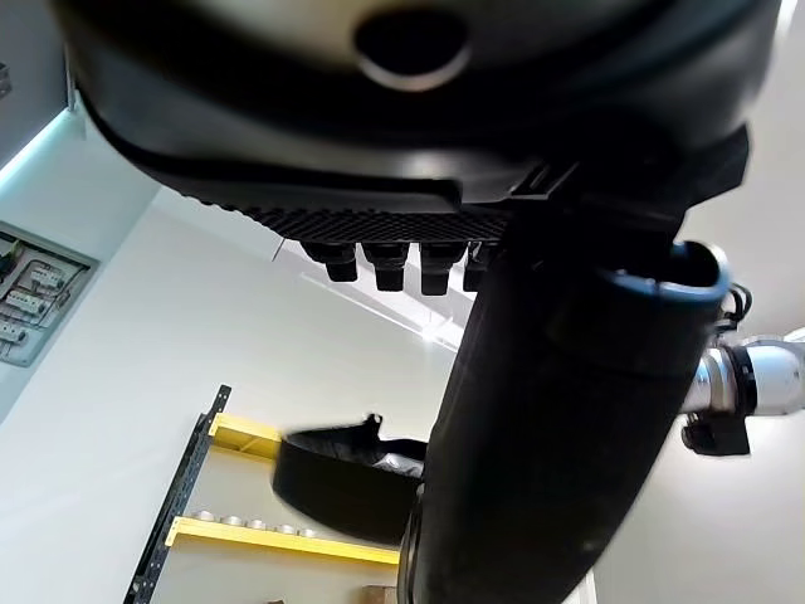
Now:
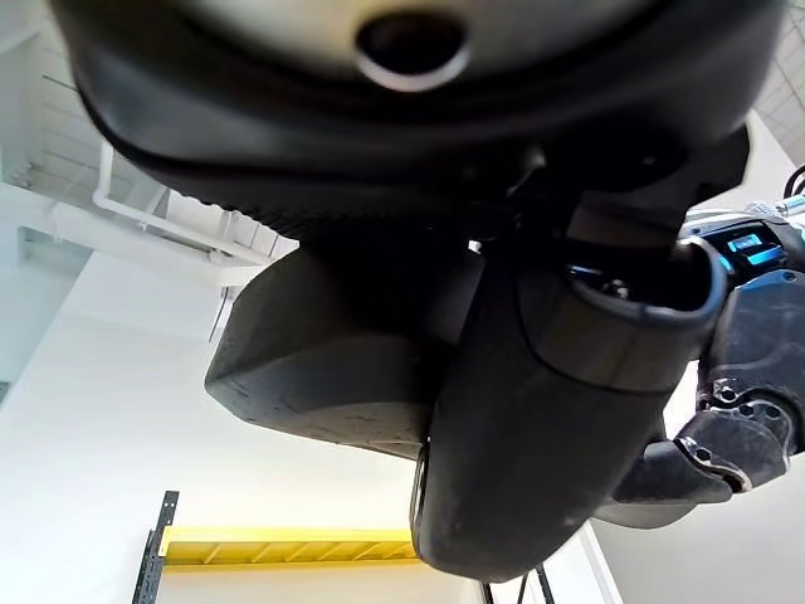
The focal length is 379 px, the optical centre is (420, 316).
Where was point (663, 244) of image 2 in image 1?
on the gripper
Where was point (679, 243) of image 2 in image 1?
on the gripper
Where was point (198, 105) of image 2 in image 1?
on the gripper
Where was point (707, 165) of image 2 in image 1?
on the gripper
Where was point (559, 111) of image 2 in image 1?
on the gripper
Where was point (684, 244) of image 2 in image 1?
on the gripper
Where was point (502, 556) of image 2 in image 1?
on the gripper
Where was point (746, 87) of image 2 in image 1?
on the gripper
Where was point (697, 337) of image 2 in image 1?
on the gripper
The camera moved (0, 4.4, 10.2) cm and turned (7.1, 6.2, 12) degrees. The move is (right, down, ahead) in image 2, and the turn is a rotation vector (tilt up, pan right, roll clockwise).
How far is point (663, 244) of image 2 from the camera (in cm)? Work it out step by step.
Match in image 1: it moves with the camera, so can't triangulate
Estimated depth ~ 7.1 cm
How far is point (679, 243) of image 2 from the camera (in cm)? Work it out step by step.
Match in image 1: it moves with the camera, so can't triangulate
Estimated depth ~ 7.5 cm
